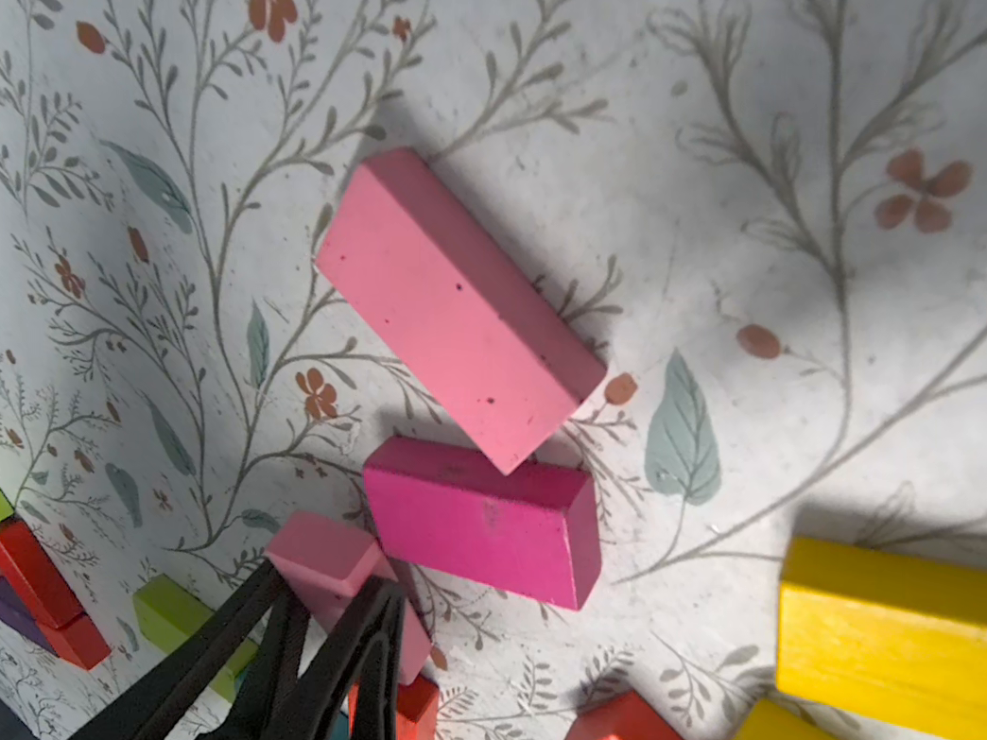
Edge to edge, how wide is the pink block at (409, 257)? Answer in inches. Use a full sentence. A gripper closing on the pink block at (409, 257) needs an opening of about 1.2 in.
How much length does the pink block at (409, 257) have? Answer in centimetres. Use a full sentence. Lengthwise, the pink block at (409, 257) comes in at around 6.0 cm.
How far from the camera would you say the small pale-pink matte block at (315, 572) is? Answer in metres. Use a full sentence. The small pale-pink matte block at (315, 572) sits 0.171 m from the camera.
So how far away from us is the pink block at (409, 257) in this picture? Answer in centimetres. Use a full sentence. The pink block at (409, 257) sits 12.6 cm from the camera.
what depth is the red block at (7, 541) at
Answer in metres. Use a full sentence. In camera coordinates, the red block at (7, 541) has a depth of 0.338 m.
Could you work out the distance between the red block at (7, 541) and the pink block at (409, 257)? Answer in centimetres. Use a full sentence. The vector from the red block at (7, 541) to the pink block at (409, 257) has a length of 35.3 cm.
